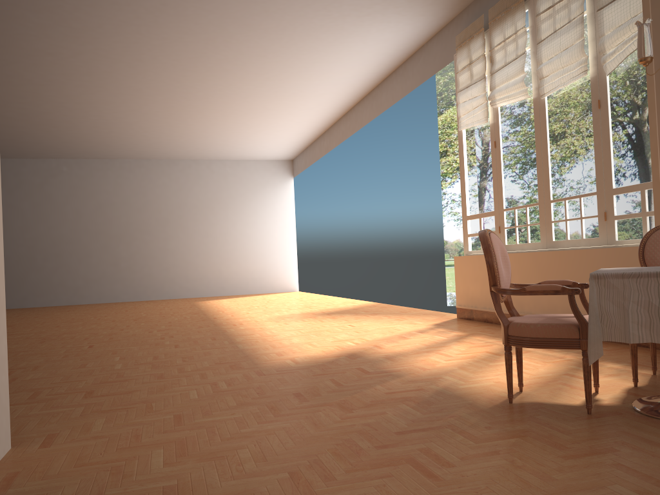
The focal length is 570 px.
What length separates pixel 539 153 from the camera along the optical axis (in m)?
5.91

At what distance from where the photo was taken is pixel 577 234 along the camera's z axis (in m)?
5.43

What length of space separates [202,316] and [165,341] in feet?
10.9

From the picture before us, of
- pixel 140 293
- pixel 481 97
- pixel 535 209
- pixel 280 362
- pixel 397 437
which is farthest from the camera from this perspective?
pixel 140 293

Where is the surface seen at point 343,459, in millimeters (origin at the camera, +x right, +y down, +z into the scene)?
(52, 811, 2264)

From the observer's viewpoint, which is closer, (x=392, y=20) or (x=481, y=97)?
(x=481, y=97)

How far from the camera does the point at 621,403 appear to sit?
114 inches

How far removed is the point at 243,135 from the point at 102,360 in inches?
375

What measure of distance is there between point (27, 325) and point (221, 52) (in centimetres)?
545

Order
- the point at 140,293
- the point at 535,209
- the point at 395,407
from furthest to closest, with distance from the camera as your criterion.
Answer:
the point at 140,293 > the point at 535,209 > the point at 395,407

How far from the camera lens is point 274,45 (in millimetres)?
8329

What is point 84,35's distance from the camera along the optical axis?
7677mm

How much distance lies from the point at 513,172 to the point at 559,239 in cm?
107

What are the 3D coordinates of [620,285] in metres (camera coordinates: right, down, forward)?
(1.28, 0.14, 2.51)

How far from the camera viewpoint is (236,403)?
328 centimetres

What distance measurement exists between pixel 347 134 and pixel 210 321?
551 cm

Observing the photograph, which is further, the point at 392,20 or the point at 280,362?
the point at 392,20

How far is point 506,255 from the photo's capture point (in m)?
3.24

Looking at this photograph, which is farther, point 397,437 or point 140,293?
point 140,293

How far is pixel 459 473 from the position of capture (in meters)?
2.06

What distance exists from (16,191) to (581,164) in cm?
1464

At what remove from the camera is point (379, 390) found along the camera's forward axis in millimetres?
3436

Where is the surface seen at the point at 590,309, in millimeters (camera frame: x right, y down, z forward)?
(1165, 247, 2561)
